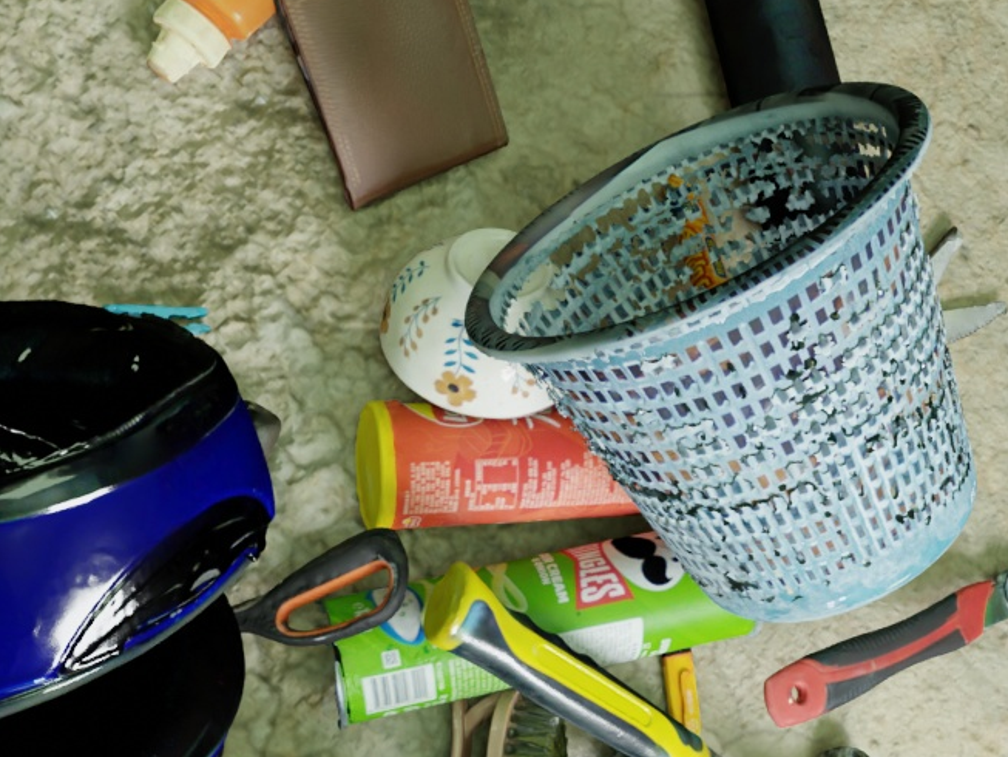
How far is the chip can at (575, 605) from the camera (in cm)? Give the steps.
Edges: (338, 717), (756, 624)
Real span parallel to the image plane: about 23.2 cm
Span in pixels = sqrt((756 - 338)^2 + (717 - 624)^2) = 428 px
Focal length: about 1420 px
Distance = focal length * real span / span in pixels = 1420 * 23.2 / 428 = 77.0 cm
